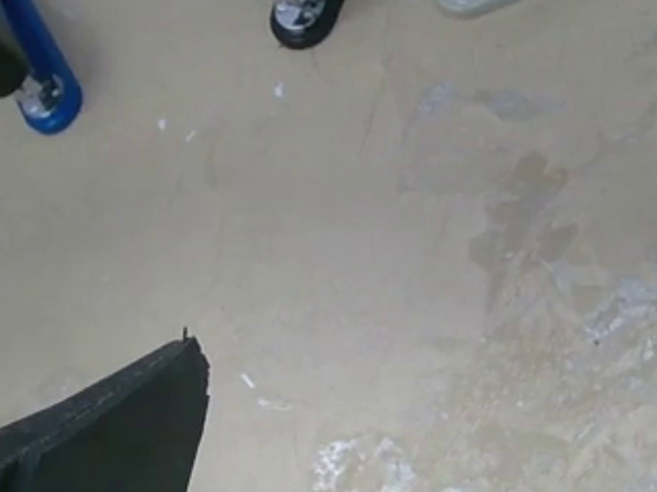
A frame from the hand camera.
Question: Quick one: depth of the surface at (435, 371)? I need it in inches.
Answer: approx. 13.8 inches

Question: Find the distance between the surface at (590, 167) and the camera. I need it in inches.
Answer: approx. 13.7 inches

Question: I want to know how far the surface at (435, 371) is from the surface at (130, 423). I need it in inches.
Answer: approx. 9.6 inches

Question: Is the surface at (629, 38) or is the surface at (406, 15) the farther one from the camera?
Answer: the surface at (406, 15)

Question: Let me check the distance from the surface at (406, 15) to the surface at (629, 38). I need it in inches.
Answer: approx. 4.5 inches

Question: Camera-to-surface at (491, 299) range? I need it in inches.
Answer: approx. 13.7 inches

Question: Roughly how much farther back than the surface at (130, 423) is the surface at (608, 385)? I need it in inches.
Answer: approx. 7.7 inches

